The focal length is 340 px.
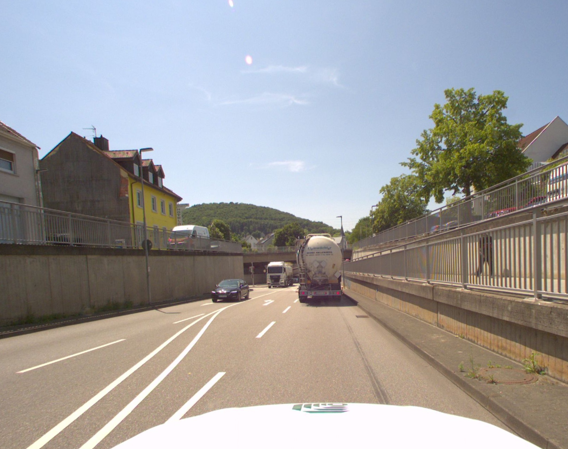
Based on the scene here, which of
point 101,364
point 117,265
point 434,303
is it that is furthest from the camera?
point 117,265

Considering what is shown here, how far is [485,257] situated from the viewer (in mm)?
5906

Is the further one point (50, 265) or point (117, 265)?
point (117, 265)

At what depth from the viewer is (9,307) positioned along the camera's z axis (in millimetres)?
11104

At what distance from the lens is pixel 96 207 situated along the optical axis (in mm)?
34198

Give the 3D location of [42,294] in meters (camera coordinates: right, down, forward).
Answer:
(-8.30, 2.48, 12.43)

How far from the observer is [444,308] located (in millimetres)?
7592

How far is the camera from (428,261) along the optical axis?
9031 mm

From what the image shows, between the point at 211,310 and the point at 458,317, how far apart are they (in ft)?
40.2

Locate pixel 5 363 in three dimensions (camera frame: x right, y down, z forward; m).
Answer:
(-5.21, 2.60, 6.61)

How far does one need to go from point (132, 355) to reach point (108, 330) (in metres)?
4.46

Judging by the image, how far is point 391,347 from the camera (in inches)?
263

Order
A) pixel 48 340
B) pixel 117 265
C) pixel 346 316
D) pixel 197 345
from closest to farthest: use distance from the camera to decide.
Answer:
pixel 197 345, pixel 48 340, pixel 346 316, pixel 117 265

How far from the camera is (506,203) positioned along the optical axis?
453 inches

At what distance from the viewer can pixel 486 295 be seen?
545cm

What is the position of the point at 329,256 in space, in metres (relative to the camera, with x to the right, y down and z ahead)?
(2.50, 1.69, 17.85)

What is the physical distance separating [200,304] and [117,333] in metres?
11.1

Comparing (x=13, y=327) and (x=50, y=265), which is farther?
(x=50, y=265)

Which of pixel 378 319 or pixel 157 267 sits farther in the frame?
pixel 157 267

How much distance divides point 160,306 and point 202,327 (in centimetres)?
887

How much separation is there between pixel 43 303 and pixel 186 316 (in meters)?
4.70

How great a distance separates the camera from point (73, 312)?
44.9ft

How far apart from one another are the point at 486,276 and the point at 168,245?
20112mm
